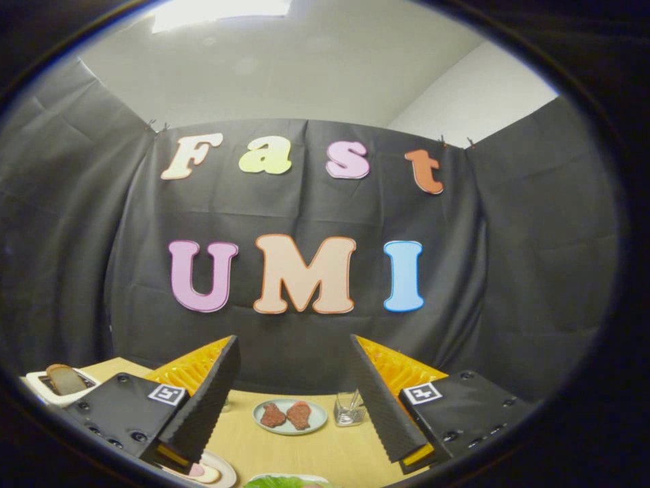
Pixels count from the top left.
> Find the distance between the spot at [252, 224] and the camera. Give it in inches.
31.2
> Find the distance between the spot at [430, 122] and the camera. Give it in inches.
55.4
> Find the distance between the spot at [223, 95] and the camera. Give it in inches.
59.0
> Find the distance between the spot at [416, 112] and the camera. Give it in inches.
63.2
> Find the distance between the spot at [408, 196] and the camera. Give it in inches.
35.3
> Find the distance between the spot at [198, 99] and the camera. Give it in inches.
57.2
